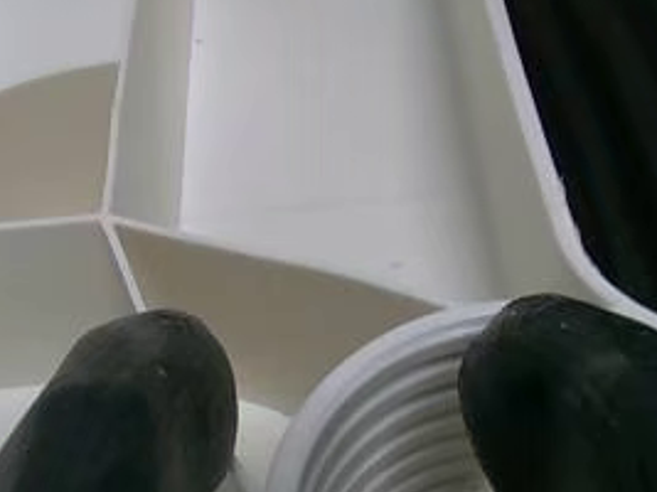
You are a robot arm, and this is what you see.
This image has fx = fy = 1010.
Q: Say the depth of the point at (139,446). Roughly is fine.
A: 7 centimetres.
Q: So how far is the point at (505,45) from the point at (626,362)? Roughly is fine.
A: 9 centimetres.
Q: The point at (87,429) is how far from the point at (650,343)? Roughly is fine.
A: 4 centimetres.
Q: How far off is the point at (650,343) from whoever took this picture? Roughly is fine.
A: 8 centimetres.
